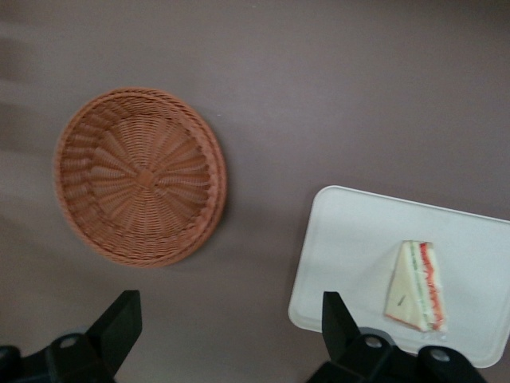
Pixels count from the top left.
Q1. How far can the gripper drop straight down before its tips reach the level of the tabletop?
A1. Approx. 38.1 cm.

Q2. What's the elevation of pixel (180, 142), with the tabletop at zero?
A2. Approx. 1.6 cm.

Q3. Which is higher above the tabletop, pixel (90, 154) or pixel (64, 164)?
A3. Pixel (64, 164).

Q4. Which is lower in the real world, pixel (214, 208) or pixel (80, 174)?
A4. Pixel (80, 174).

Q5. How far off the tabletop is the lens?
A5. Approx. 53.4 cm.

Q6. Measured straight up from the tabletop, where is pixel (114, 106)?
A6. Approx. 4.0 cm.

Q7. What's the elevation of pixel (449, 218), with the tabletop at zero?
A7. Approx. 0.0 cm.

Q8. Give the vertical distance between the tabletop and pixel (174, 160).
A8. Approx. 1.6 cm.

